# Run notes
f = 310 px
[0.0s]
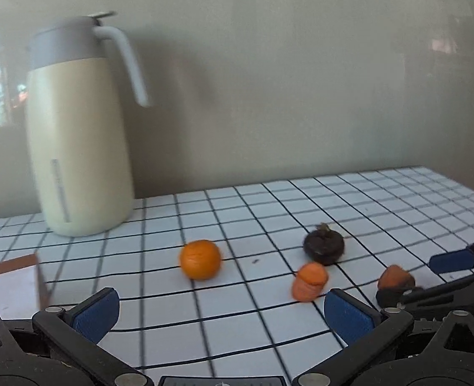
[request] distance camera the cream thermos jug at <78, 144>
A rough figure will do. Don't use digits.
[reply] thirty-three centimetres
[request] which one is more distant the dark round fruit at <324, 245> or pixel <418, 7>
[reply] pixel <418, 7>
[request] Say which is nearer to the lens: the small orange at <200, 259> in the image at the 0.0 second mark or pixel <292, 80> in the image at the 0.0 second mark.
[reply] the small orange at <200, 259> in the image at the 0.0 second mark
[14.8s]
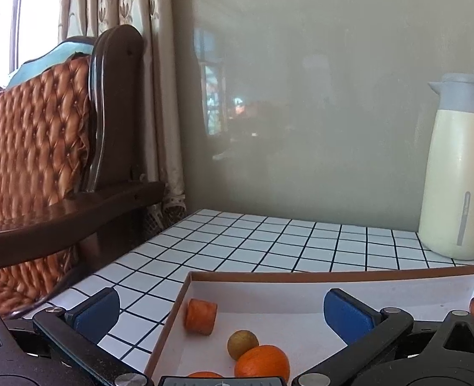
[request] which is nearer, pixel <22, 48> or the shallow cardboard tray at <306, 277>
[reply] the shallow cardboard tray at <306, 277>
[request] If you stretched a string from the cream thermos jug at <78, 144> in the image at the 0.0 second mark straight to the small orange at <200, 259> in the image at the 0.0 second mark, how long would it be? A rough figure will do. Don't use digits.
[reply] twenty centimetres
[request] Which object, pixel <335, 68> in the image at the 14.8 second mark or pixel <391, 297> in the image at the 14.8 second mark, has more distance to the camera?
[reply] pixel <335, 68> in the image at the 14.8 second mark
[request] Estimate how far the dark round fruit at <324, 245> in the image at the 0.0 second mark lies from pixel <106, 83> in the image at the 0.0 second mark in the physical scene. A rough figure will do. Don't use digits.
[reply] thirty-one centimetres
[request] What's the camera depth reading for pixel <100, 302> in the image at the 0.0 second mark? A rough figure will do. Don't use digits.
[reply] eleven centimetres
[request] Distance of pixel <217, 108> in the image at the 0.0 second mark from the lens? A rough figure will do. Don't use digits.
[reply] forty-nine centimetres
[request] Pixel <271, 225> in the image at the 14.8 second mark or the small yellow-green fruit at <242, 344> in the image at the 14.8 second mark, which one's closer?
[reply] the small yellow-green fruit at <242, 344> in the image at the 14.8 second mark
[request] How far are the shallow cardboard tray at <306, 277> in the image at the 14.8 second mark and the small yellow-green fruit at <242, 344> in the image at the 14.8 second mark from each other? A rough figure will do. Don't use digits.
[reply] ten centimetres
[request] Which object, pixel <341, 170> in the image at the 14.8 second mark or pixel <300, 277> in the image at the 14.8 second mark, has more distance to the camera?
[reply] pixel <341, 170> in the image at the 14.8 second mark
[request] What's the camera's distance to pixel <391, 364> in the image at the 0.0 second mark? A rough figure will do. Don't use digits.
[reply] six centimetres
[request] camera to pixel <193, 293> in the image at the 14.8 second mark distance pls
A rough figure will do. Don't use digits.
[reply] twenty-eight centimetres
